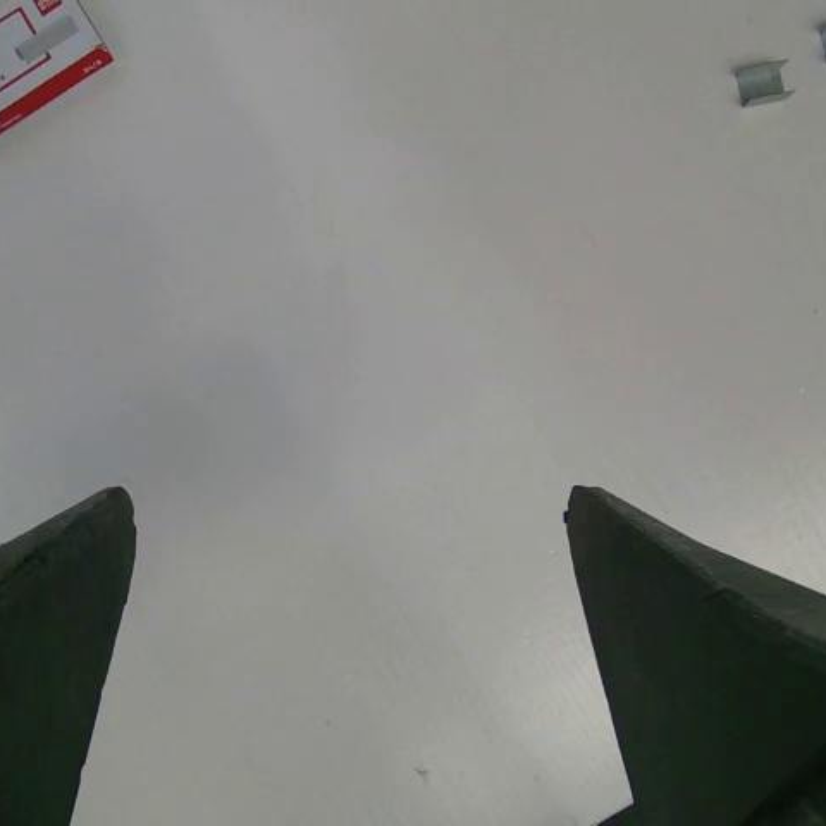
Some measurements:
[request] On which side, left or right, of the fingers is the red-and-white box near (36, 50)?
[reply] left
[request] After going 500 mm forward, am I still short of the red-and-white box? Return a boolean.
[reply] False
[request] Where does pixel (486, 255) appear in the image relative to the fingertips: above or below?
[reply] Above
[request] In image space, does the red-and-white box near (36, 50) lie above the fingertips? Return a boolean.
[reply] True
